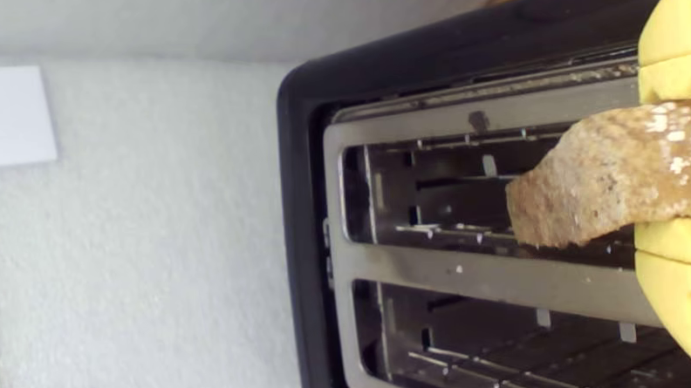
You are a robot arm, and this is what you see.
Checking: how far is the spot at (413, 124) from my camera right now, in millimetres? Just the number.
326

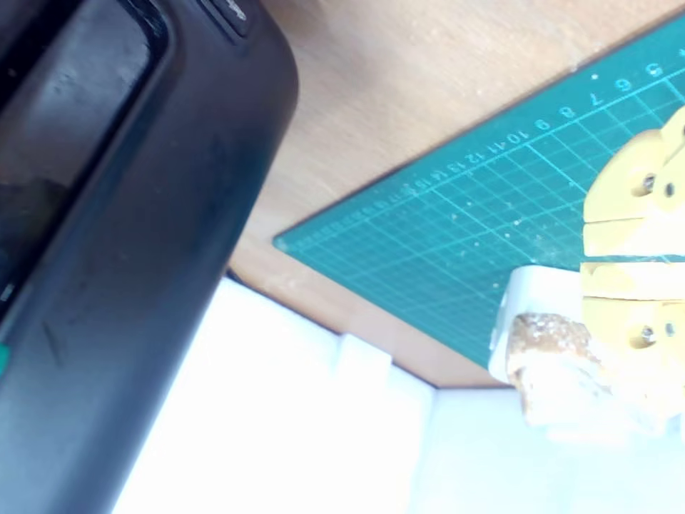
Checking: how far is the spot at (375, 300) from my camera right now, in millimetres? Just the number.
568

